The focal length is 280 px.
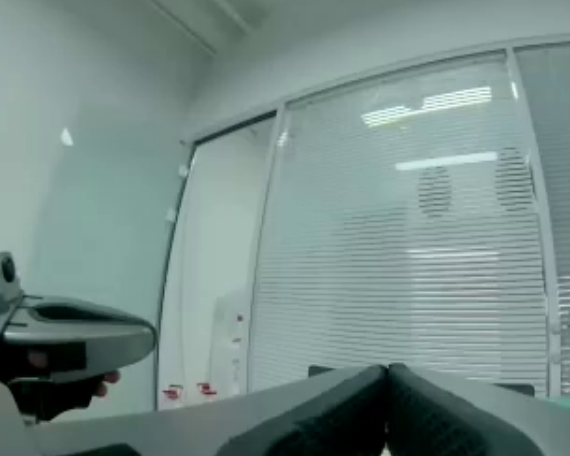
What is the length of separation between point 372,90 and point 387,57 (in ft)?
0.734

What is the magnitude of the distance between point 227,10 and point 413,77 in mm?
2092

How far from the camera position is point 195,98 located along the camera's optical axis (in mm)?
2671

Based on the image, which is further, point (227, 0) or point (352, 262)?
point (227, 0)

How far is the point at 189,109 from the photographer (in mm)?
2619

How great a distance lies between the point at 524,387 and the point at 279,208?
1.366 m

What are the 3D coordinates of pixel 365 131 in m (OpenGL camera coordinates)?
(0.385, 0.491, -1.350)

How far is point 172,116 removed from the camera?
248.5 centimetres

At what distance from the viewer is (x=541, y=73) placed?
0.805 meters

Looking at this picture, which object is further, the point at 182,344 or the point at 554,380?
the point at 182,344

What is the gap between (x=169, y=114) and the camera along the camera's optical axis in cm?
245.4

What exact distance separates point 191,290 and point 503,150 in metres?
2.025

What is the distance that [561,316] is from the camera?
23.54 inches

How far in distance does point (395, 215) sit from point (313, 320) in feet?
1.931

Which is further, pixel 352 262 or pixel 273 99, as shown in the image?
pixel 273 99

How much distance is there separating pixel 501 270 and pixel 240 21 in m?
2.997

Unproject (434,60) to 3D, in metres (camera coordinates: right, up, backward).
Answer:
(0.694, 0.859, -1.154)

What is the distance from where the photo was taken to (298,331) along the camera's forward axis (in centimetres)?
128.2

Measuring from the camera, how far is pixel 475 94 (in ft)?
3.303

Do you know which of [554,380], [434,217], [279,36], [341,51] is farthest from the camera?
[279,36]

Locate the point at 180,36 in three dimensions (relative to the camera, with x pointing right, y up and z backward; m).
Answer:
(-1.124, 1.806, -2.549)

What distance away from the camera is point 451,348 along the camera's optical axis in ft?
2.729

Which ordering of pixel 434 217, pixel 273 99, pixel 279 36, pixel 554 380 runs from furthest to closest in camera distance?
1. pixel 279 36
2. pixel 273 99
3. pixel 434 217
4. pixel 554 380
